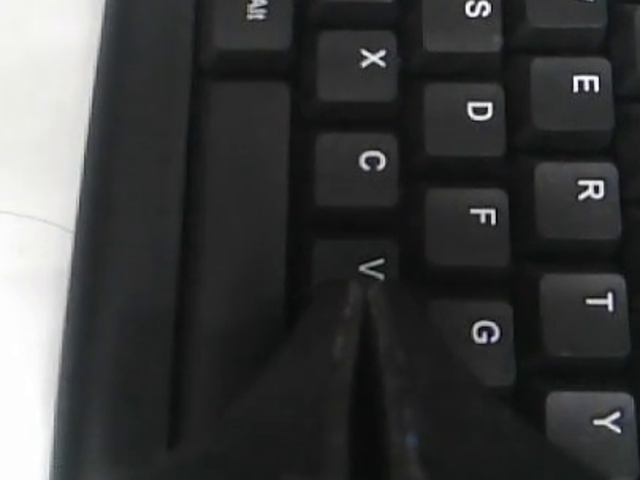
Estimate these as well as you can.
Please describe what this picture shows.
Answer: A close view of part of a black keyboard with white letters, turned sideways, lying on a pale surface. A dark, blurry gripper reaches in from the bottom edge, with its tip over the keys.
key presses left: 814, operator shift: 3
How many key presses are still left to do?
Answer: There are 814 key presses left.
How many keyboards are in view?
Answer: Just one
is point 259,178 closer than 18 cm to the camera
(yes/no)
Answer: Yes
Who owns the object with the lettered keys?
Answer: I can't tell who owns it from the photo.
